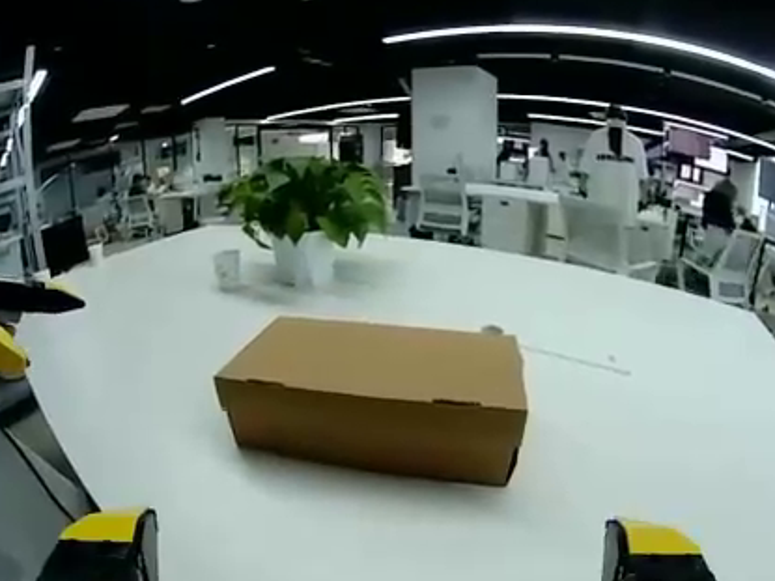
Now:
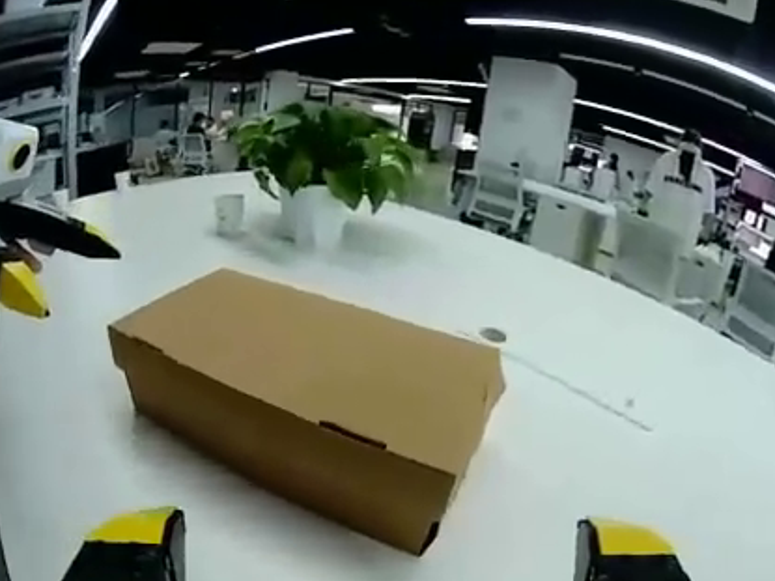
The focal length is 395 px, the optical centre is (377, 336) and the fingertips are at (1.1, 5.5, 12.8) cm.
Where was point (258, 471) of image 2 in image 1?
[360, 459]
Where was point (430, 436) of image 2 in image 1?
[498, 393]
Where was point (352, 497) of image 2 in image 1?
[445, 455]
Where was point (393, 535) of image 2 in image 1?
[482, 474]
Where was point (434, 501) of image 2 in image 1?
[513, 436]
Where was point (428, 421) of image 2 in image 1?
[492, 386]
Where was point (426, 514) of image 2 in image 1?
[509, 447]
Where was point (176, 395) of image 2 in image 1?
[285, 417]
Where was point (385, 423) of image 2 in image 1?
[467, 393]
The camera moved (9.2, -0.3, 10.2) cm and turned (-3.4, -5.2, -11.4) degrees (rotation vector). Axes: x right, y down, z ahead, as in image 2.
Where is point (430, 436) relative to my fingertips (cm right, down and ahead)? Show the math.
Same point in image 1: (498, 393)
Lens distortion: small
With the camera's turn undone = (498, 393) rotated by (3.4, 5.2, 11.4) degrees = (525, 398)
Disparity in x = 525 - 430 = 95 px
Pixels from centre = 525 - 377 = 148 px
Depth = (focal length * move right - pixels from centre * move ahead) / disparity = (395 * 9.2 - 148 * 10.2) / 95 = (3634 - 1509.6) / 95 = 2124.4 / 95 = 22.4 cm
Right of the camera ≈ 3.1 cm
Down from the camera ≈ 5.8 cm
From the fingertips = (right, down, depth) - fingertips = (3.1, 5.8, 22.4) - (1.1, 5.5, 12.8) = (2.0, 0.3, 9.6) cm
Between the fingers? no
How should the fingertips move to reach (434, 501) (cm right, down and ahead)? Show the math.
Same point in image 1: (513, 436)
Lens distortion: small
With the camera's turn undone = (513, 436) rotated by (3.4, 5.2, 11.4) degrees = (531, 443)
Disparity in x = 531 - 434 = 97 px
Pixels from centre = 531 - 377 = 154 px
Depth = (focal length * move right - pixels from centre * move ahead) / disparity = (395 * 9.2 - 154 * 10.2) / 97 = (3634 - 1570.8) / 97 = 2063.2 / 97 = 21.3 cm
Right of the camera ≈ 3.3 cm
Down from the camera ≈ 9.5 cm
From the fingertips = (right, down, depth) - fingertips = (3.3, 9.5, 21.3) - (1.1, 5.5, 12.8) = (2.2, 4.0, 8.5) cm
Between the fingers? no
